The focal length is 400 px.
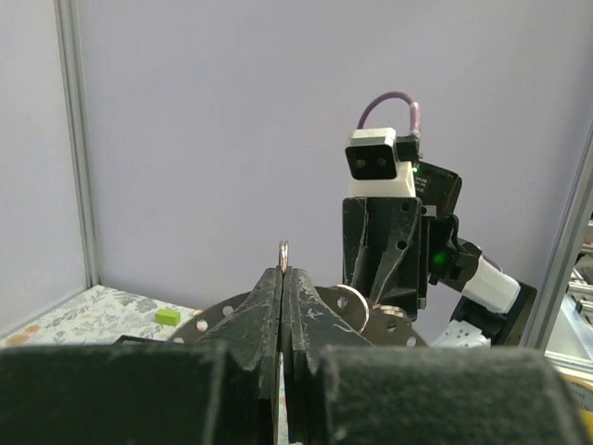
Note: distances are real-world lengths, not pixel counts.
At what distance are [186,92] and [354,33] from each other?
361 millimetres

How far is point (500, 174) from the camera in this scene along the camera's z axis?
69.1cm

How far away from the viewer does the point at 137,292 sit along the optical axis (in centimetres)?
102.6

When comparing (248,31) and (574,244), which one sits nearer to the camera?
(574,244)

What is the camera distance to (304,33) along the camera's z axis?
2.385ft

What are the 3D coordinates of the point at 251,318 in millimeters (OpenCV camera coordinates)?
(-10, 22, 92)

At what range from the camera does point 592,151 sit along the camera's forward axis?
0.620m

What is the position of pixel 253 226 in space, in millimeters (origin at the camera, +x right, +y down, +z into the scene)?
(-94, 9, 871)

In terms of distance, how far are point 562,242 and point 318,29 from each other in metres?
0.562

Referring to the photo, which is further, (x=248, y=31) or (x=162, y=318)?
(x=162, y=318)

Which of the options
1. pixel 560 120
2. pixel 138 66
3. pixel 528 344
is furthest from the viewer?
pixel 138 66

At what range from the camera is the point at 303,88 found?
756 millimetres

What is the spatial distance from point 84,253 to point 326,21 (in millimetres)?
801

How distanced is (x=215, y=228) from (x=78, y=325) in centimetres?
36.4

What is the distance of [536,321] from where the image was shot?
2.360ft

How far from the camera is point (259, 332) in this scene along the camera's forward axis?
0.083m

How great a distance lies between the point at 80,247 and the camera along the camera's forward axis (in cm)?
100.1
